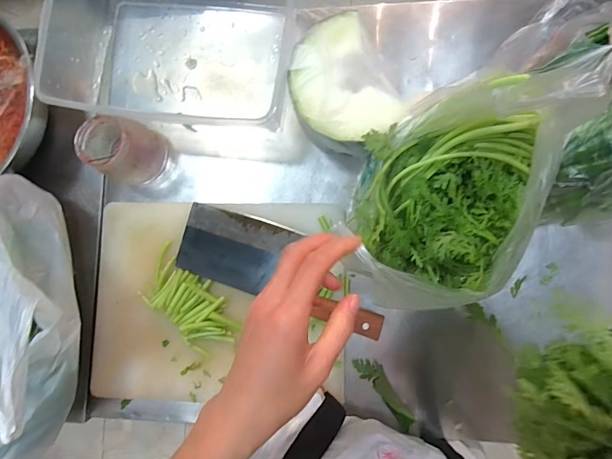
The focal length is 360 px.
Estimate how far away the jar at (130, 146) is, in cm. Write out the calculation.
Edges: (75, 134), (175, 167)
Physical size ≈ 14.5 cm
Apparent size = √((175 - 75)² + (167 - 134)²) = 105 px
Depth = focal length × physical size / apparent size = 360 × 14.5 / 105 = 49.7 cm
